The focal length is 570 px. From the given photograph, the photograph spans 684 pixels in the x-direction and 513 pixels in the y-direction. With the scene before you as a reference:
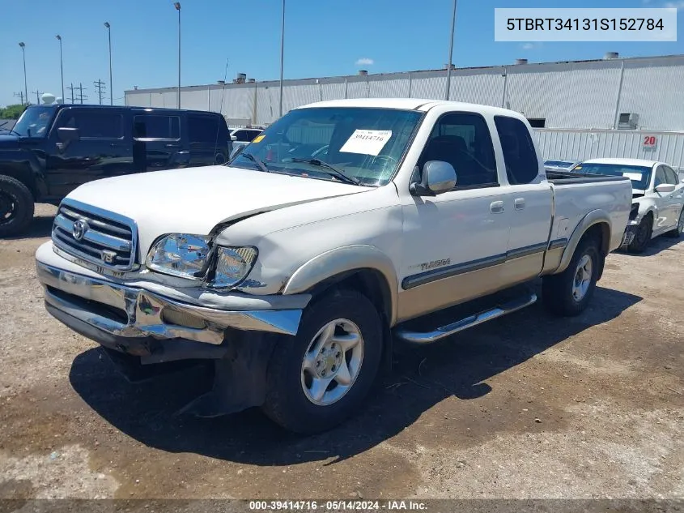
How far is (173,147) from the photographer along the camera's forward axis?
10.5m

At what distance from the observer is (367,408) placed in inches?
152

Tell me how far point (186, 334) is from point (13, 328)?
2.80 metres

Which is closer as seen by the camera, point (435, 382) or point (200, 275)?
point (200, 275)

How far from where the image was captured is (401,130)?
406 cm

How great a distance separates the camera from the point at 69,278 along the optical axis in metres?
3.31

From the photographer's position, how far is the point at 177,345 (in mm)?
2980

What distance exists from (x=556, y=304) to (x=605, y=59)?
24.7m

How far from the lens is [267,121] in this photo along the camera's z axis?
43.7 m

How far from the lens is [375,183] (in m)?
3.73

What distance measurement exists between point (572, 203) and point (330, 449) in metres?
3.47

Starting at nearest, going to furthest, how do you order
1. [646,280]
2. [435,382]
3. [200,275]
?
[200,275]
[435,382]
[646,280]

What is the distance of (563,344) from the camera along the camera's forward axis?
5391 millimetres

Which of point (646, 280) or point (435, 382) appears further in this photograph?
point (646, 280)

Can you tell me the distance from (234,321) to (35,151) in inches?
308

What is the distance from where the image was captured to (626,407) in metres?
4.16

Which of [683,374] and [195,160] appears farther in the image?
[195,160]

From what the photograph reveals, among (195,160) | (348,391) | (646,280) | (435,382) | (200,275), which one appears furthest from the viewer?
(195,160)

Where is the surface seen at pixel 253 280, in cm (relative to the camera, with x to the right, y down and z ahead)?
(-45, 12, 290)

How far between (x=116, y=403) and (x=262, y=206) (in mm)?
1722

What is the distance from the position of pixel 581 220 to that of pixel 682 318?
2.01 meters

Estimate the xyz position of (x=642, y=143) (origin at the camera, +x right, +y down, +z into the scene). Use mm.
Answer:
(10840, -4061, 20625)

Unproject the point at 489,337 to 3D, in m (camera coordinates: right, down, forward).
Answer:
(1.41, 0.77, 5.46)
